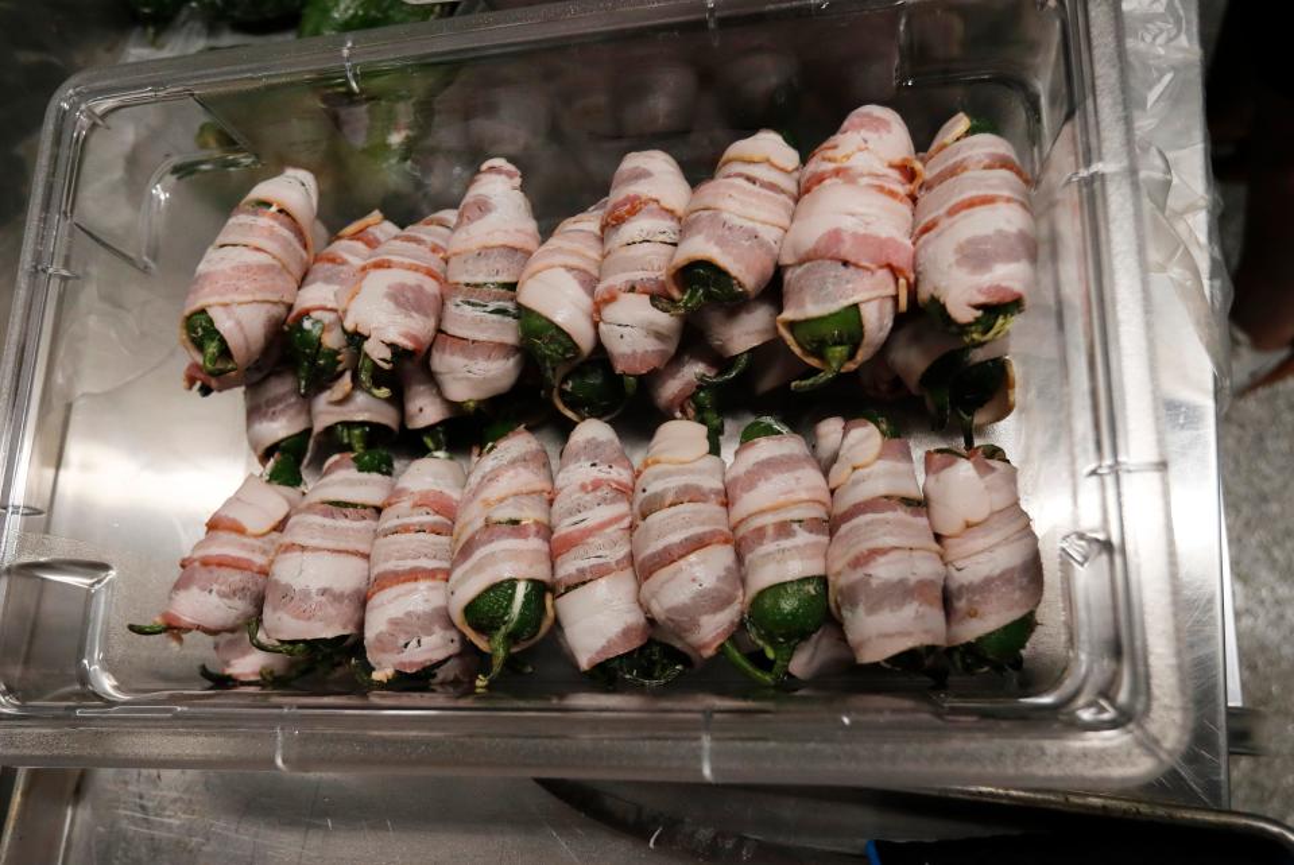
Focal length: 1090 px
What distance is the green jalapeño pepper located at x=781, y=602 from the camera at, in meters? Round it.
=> approximately 0.39 meters
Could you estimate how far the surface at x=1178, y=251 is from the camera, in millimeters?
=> approximately 468 millimeters
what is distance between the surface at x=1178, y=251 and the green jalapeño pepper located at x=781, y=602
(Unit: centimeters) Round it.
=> approximately 24 centimeters
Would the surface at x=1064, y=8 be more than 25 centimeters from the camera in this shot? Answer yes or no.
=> yes
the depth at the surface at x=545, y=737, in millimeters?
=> approximately 396 millimeters
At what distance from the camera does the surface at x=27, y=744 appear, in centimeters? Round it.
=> approximately 43 centimeters
